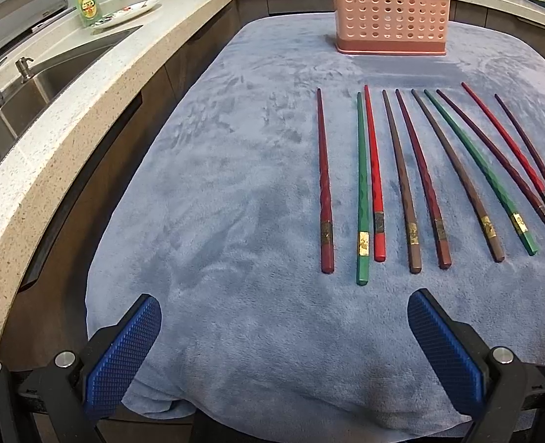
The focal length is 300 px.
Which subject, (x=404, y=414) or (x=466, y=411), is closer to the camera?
(x=466, y=411)

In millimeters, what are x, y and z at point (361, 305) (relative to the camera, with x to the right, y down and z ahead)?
(57, 55, 184)

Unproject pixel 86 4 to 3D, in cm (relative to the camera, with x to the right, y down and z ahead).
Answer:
(-59.7, -66.8, 63.0)

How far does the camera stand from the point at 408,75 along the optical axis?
34.4 centimetres

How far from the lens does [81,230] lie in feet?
0.956

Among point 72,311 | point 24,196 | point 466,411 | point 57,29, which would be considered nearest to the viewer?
point 466,411

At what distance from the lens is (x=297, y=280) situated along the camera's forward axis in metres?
0.202

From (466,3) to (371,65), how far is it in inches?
26.71

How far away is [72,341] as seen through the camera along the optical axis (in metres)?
0.264

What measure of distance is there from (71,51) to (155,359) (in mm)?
717

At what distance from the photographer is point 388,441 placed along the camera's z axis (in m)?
0.155

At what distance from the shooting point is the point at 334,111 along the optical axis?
310 millimetres

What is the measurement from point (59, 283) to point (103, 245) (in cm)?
7.9

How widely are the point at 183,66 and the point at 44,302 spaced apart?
460 mm

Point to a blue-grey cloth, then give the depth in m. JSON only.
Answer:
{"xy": [231, 179], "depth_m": 0.268}

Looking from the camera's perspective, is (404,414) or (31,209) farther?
(31,209)

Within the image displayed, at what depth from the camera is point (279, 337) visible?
0.181 meters

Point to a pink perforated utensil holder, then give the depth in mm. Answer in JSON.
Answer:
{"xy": [388, 10], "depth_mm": 335}

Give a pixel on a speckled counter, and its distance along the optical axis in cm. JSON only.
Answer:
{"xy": [34, 160], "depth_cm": 22.5}

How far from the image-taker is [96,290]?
0.222 m
